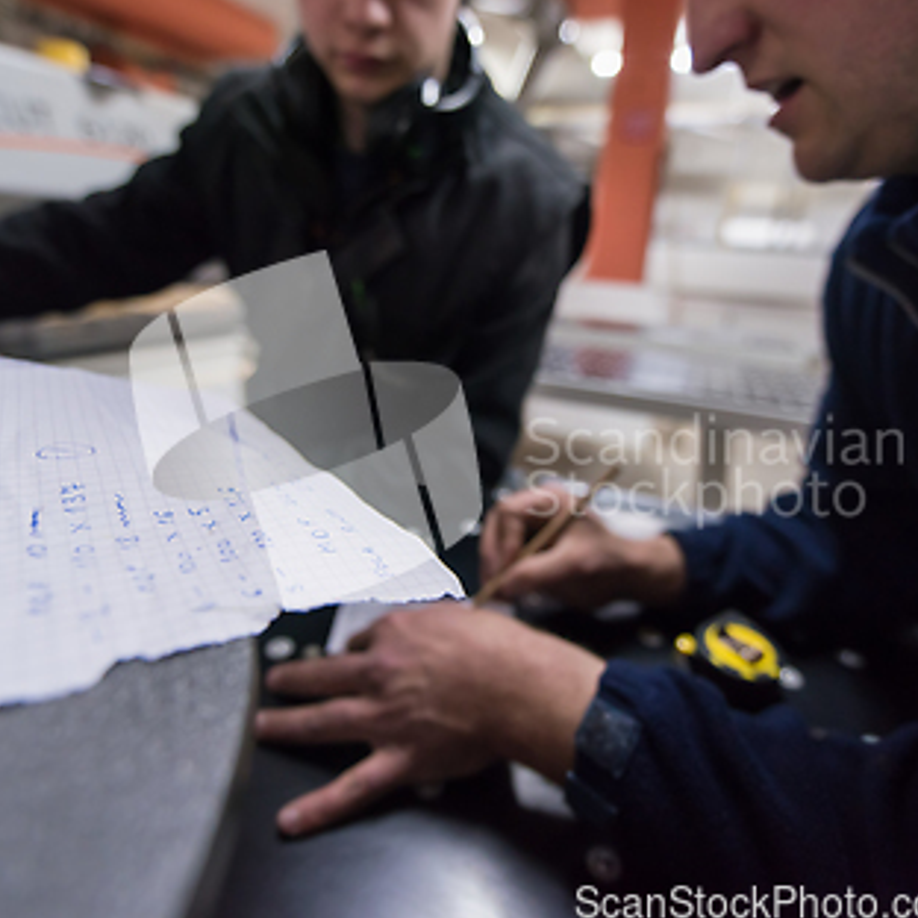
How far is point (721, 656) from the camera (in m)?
0.49
